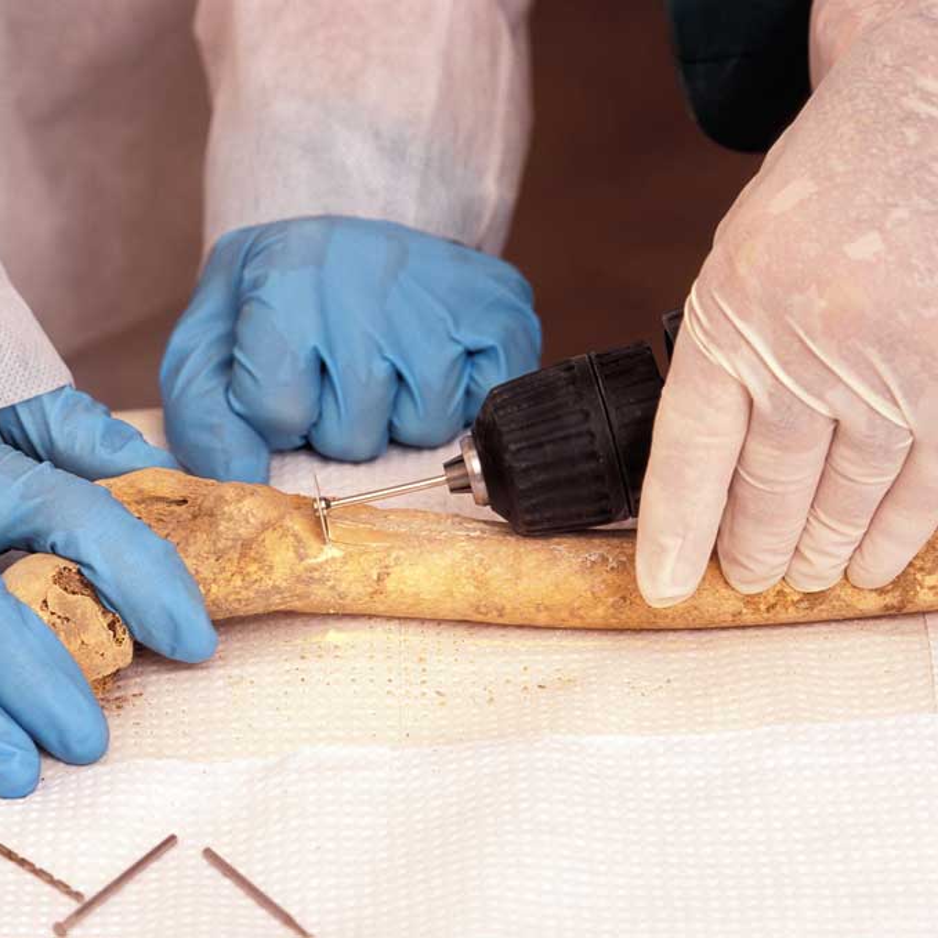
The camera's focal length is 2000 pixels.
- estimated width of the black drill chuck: 1.8 inches
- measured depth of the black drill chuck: 20.2 inches
